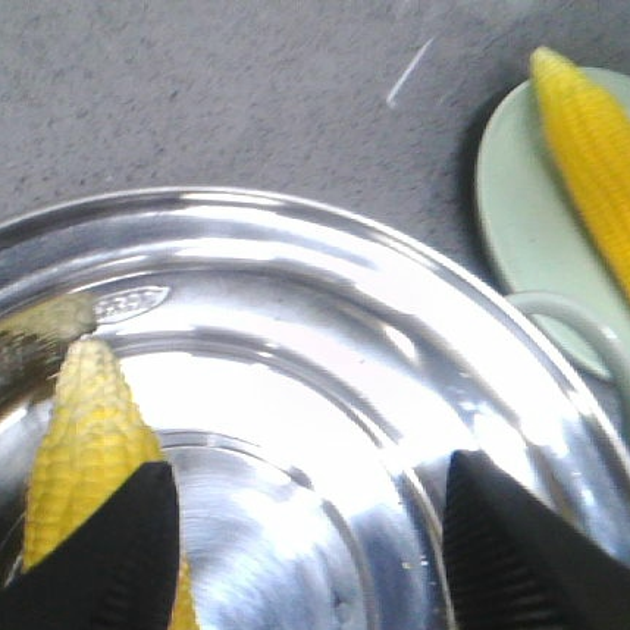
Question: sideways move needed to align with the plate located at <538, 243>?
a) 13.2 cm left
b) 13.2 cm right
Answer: b) 13.2 cm right

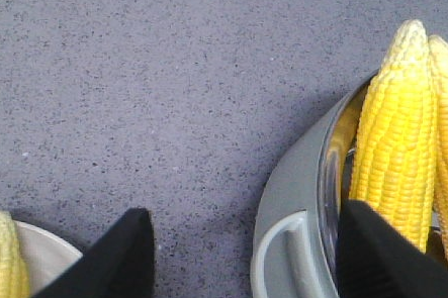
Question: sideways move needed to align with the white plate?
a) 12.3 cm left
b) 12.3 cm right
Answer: a) 12.3 cm left

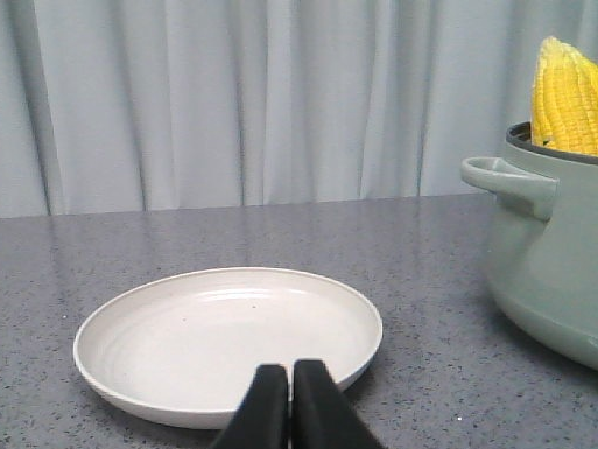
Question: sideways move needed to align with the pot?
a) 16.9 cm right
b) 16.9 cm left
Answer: a) 16.9 cm right

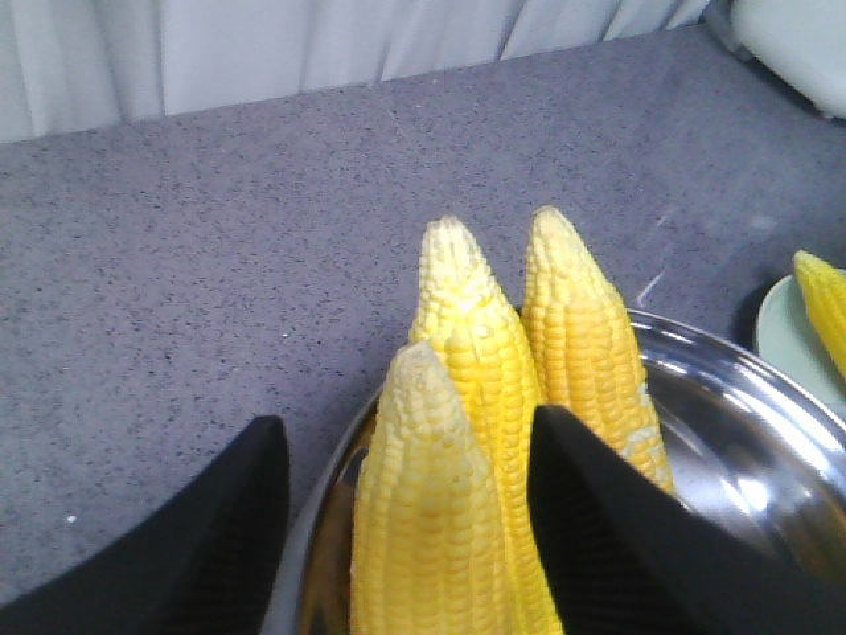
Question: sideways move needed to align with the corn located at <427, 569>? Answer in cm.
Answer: 0.6 cm right

